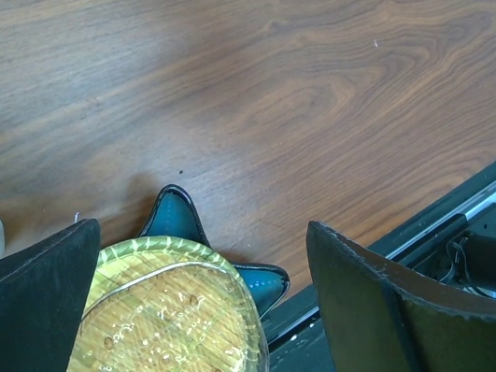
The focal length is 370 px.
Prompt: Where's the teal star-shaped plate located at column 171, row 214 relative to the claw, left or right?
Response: left

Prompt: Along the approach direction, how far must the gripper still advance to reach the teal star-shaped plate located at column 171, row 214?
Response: about 7.1 cm

